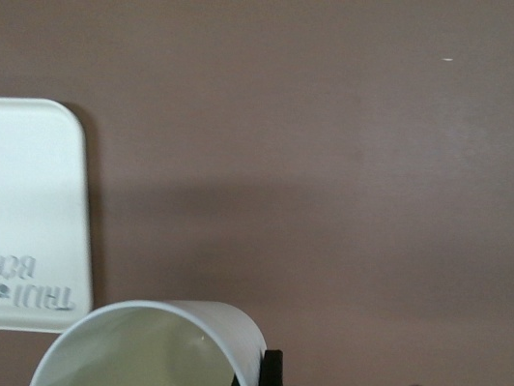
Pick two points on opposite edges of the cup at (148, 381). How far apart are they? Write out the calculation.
Actual size ≈ 8.1 cm
Edge pixels: (31, 383), (257, 380)
Size in the image = √((257 − 31)² + (383 − 380)²) = 226 px
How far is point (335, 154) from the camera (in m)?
0.333
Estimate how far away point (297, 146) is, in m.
0.334
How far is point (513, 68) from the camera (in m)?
0.313
